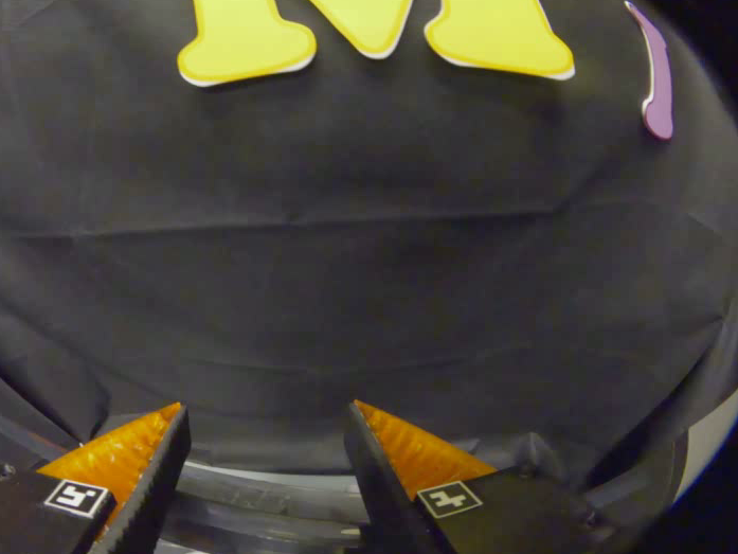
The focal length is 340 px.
Prompt: Quick one: depth of pixel (160, 206)?
Response: ~31.6cm

Prompt: If I'm looking through this camera, how far away is the black cloth wall at pixel (307, 262)?
Response: ~37.9cm

Prompt: Give me the direct distance from pixel (387, 328) to pixel (247, 320).
Response: ~19.0cm

